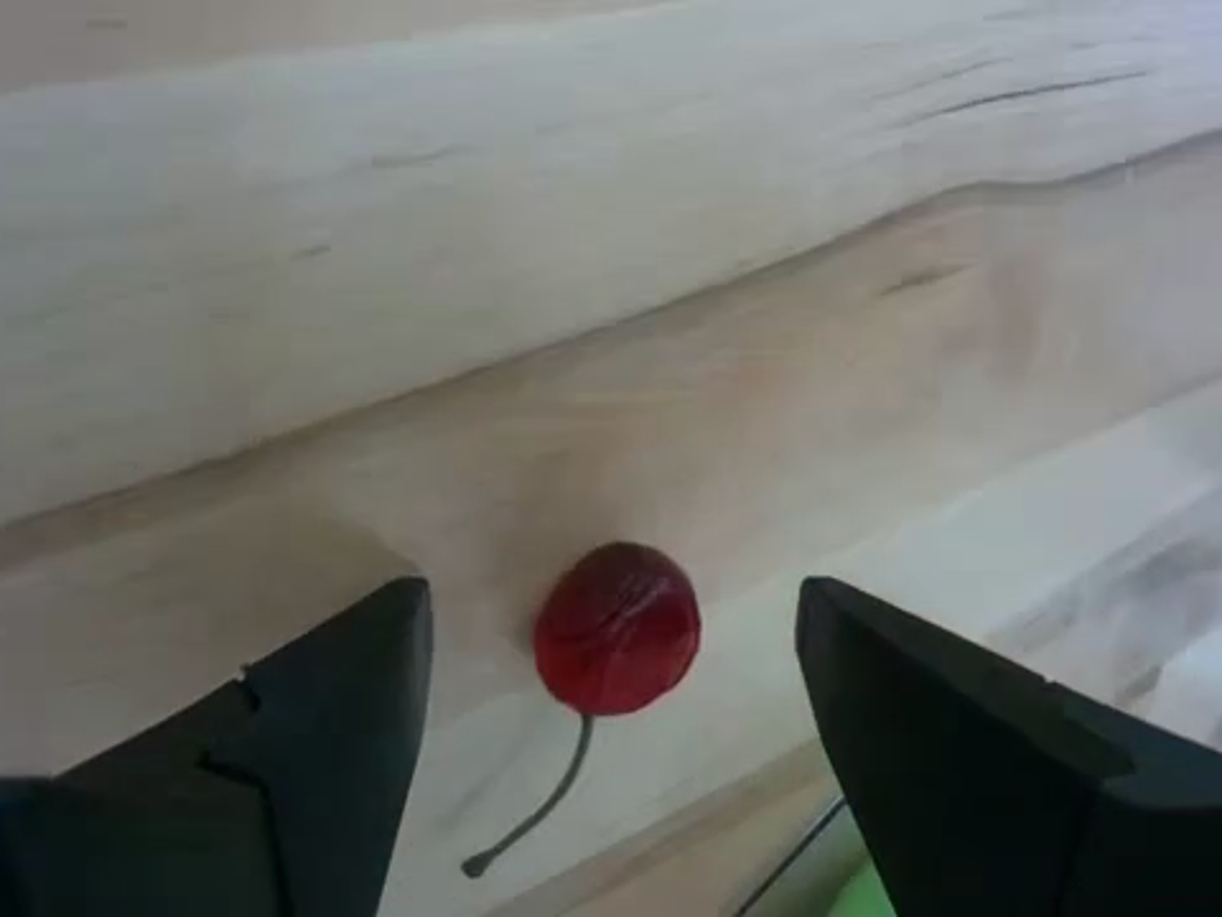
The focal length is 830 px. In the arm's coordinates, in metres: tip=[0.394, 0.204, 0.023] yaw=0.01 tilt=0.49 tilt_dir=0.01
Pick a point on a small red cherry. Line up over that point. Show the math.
Small red cherry: pixel (617, 627)
Where the gripper would land: (611, 606)
Offset right in the picture ≈ 0.000 m
Offset up in the picture ≈ -0.003 m
Picture right, in the arm's axes = (cos(yaw), sin(yaw)) = (cos(0.01), sin(0.01)) = (1.000, 0.010)
Picture up, in the arm's axes = (-sin(yaw), cos(yaw)) = (-0.010, 1.000)
Move = offset right * picture right + offset up * picture up = 0.000 * (1.000, 0.010) + (-0.003) * (-0.010, 1.000) = (0.000, -0.003) m
New position = tip + move = (0.394, 0.204) + (0.000, -0.003) = (0.394, 0.201) m
Distance to move = sqrt(0.000^2 + (-0.003)^2) = 0.003 m
Lined up to begin with (within 0.02 m)? 0.003 < 0.02, so yes
